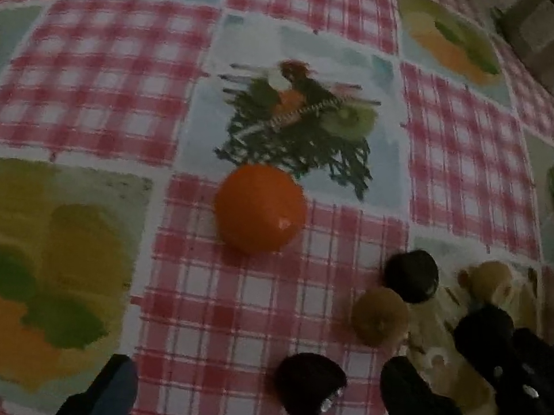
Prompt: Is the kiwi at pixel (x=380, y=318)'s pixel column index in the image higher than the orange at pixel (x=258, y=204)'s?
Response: yes

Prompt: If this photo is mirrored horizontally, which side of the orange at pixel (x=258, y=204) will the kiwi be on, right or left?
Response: left

